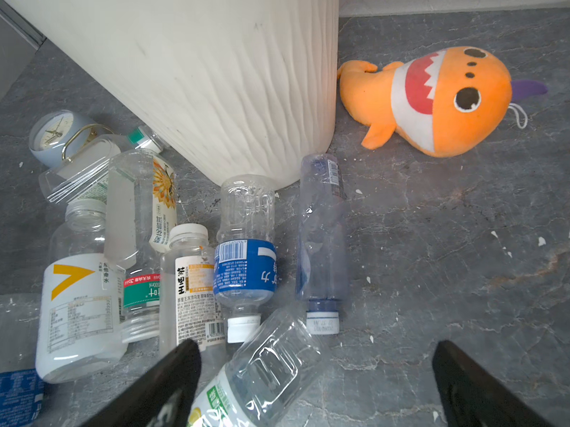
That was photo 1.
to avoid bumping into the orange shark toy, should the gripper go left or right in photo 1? Left.
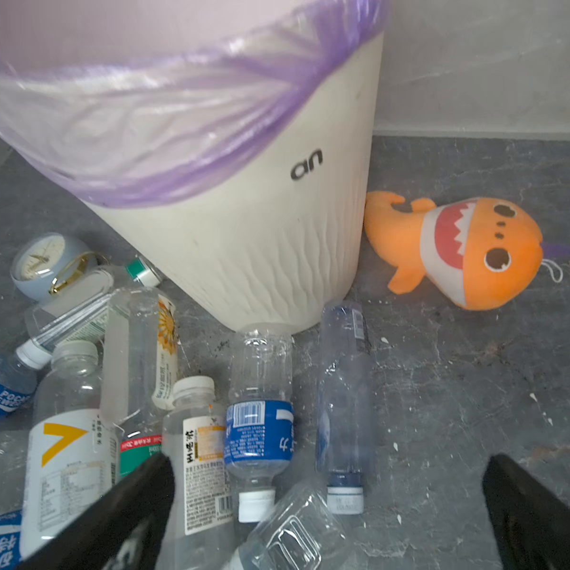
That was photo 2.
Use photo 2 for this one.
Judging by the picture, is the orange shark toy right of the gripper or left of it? Right.
